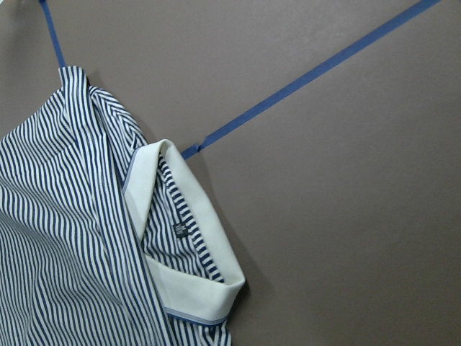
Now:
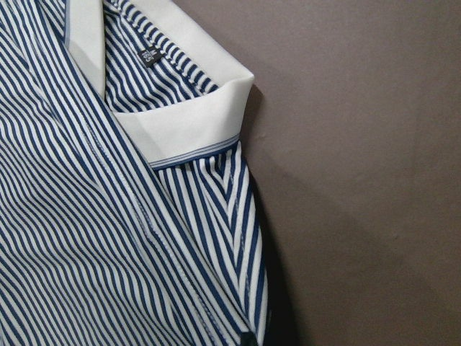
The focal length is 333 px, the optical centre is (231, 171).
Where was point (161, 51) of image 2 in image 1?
[189, 230]
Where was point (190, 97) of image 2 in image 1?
[201, 271]
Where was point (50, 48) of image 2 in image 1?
[111, 192]
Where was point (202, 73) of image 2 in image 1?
[212, 261]
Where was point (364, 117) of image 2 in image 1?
[309, 331]
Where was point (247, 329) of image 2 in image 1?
out of view
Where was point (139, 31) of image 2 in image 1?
[177, 207]
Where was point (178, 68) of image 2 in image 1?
[197, 249]
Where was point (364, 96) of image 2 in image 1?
[312, 317]
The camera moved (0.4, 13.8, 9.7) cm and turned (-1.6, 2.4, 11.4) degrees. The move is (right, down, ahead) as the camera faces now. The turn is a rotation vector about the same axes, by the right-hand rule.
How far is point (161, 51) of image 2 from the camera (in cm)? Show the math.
In image 1: (189, 230)
Lens distortion: small
Without the rotation = (189, 230) rotated by (1.6, -2.4, -11.4) degrees = (187, 229)
Parallax in y = 229 − 51 = 178 px
Pixels from centre = 229 − 171 = 58 px
Depth = (focal length × move down − pixels from centre × move ahead) ÷ parallax = (333 × 13.8 − 58 × 9.7) ÷ 178 = (4595.4 − 562.6) ÷ 178 = 4032.8 ÷ 178 = 22.7 cm
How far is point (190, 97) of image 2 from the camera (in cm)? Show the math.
In image 1: (201, 271)
Lens distortion: small
Without the rotation = (201, 271) rotated by (1.6, -2.4, -11.4) degrees = (207, 267)
Parallax in y = 267 − 97 = 170 px
Pixels from centre = 267 − 171 = 96 px
Depth = (focal length × move down − pixels from centre × move ahead) ÷ parallax = (333 × 13.8 − 96 × 9.7) ÷ 170 = (4595.4 − 931.2) ÷ 170 = 3664.2 ÷ 170 = 21.6 cm
